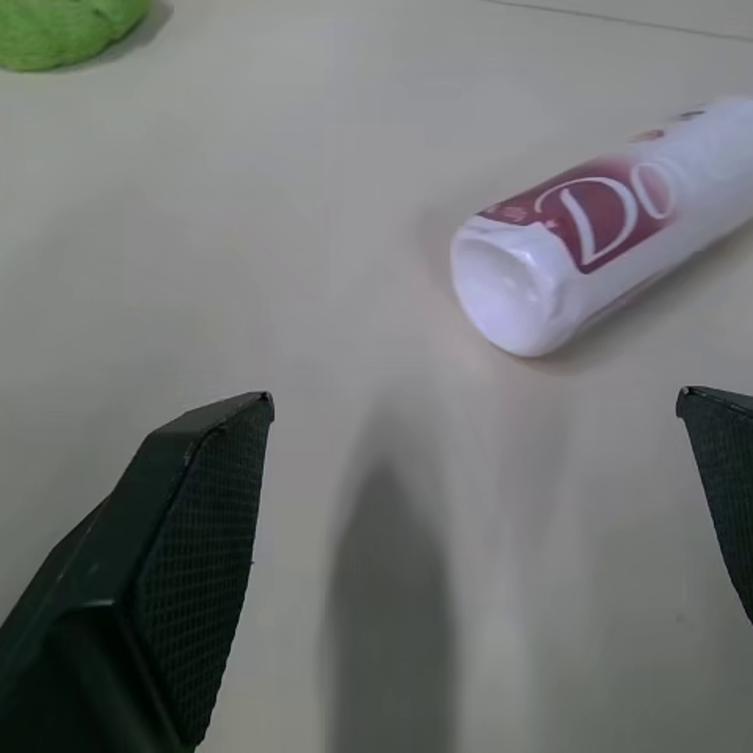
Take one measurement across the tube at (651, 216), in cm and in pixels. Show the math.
Real size ≈ 3.1 cm
Edge pixels: (614, 155), (679, 263)
Apparent size = √((679 − 614)² + (263 − 155)²) = 126 px
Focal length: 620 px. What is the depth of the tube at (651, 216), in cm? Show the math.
Distance from the camera = focal length × real size ÷ apparent size = 620 × 3.1 ÷ 126 = 15.3 cm
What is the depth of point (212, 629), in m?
0.071
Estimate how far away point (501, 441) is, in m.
0.134
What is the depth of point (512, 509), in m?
0.123
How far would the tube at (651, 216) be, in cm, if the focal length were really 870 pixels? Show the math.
Distance from the camera = focal length × real size ÷ apparent size = 870 × 3.1 ÷ 126 = 21.4 cm
